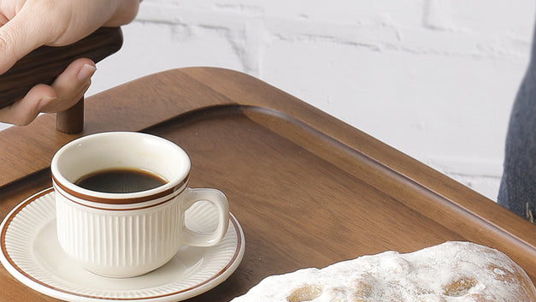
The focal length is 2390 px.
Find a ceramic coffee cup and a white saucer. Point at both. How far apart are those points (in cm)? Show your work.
Ceramic coffee cup: pixel (128, 203), depth ≈ 135.9 cm
White saucer: pixel (111, 293), depth ≈ 136.7 cm
Offset in the image plane ≈ 5.2 cm
Depth offset = 136.7 - 135.9 = 0.8 cm
Straight-line distance = sqrt(offset in the image plane^2 + depth offset^2) = sqrt(5.2^2 + 0.8^2) = 5.3 cm
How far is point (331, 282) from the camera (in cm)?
133.1
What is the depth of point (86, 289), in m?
1.37
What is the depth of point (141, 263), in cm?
138.6
